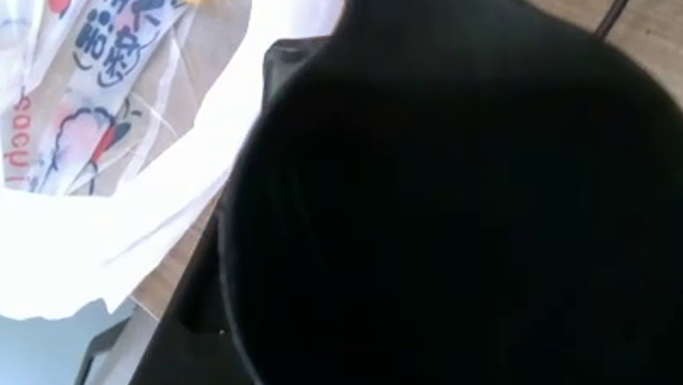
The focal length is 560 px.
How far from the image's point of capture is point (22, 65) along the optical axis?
14.14 inches

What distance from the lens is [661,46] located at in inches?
9.42

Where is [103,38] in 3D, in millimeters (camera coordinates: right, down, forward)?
(-153, -100, 350)

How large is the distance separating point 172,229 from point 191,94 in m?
0.09

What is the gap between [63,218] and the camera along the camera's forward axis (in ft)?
0.80

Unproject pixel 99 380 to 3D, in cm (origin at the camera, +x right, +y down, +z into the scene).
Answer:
(-41.2, 32.2, 92.6)

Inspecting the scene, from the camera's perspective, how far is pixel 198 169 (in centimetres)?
23.5

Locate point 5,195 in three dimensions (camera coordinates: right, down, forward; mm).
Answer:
(-158, 1, 254)

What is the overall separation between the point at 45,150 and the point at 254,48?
202mm

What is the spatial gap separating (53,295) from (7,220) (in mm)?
64

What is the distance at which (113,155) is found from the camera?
13.27 inches

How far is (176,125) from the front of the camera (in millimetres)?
322

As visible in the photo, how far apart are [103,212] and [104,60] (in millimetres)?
148

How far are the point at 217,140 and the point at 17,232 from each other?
10.4cm

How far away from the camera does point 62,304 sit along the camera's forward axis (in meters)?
0.30

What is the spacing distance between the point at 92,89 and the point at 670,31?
1.044 feet

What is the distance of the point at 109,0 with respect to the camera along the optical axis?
0.35 meters

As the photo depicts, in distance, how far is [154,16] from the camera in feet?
1.11
